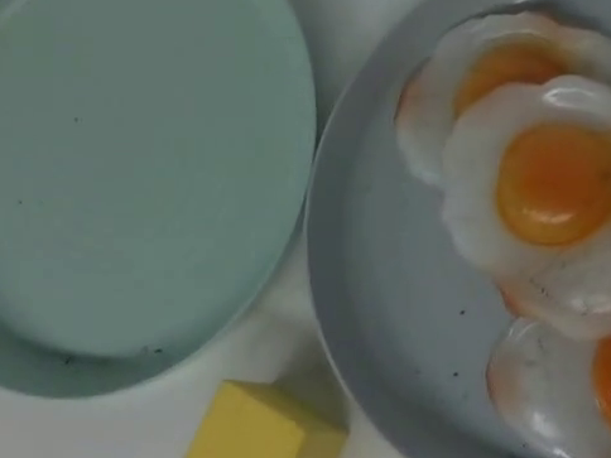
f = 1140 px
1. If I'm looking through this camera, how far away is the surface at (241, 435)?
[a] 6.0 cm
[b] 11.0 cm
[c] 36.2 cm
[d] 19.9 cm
c
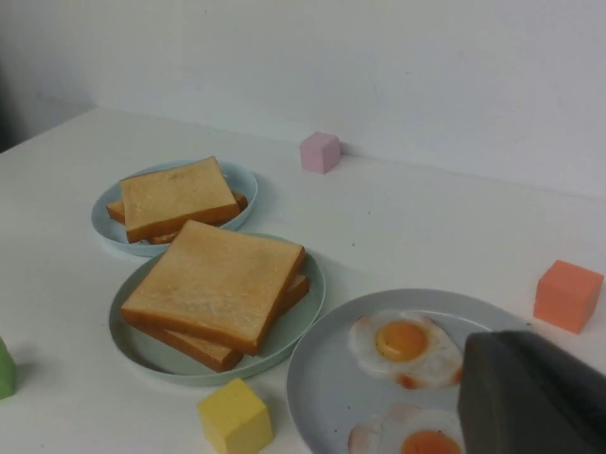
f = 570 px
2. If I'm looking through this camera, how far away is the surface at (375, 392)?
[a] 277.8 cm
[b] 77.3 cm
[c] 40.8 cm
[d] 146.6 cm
c
